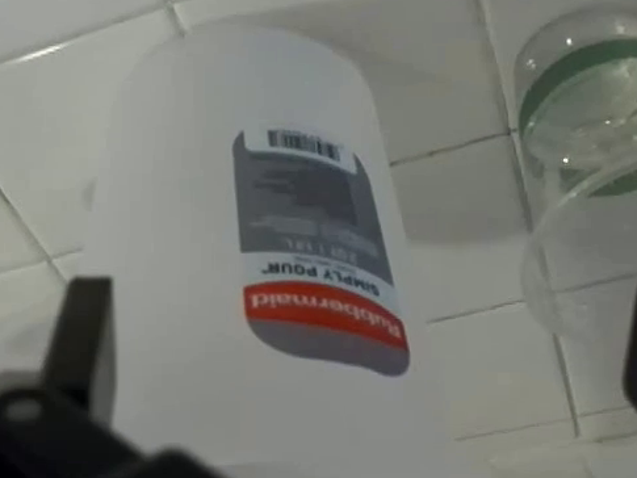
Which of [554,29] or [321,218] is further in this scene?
[554,29]

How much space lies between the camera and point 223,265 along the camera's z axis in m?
0.261

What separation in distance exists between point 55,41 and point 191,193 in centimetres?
12.4

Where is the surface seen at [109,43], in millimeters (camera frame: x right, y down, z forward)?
(-83, -78, 374)

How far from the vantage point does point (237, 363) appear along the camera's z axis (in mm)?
235

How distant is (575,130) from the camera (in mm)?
371

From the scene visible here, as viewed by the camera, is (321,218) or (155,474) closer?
(155,474)

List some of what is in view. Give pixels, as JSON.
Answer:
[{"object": "green band", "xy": [615, 108]}]

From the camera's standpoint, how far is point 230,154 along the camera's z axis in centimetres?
30.3

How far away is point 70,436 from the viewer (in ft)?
0.360

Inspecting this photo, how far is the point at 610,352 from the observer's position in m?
0.534

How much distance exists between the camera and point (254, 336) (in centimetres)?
24.2

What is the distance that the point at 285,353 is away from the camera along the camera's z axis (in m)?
0.240

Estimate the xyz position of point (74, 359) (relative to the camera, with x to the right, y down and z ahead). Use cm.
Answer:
(-3.3, 1.6, 12.8)

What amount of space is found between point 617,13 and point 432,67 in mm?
71

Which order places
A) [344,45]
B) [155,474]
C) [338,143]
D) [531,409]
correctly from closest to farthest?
1. [155,474]
2. [338,143]
3. [344,45]
4. [531,409]

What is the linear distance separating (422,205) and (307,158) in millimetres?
150

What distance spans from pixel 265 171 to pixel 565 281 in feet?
0.785
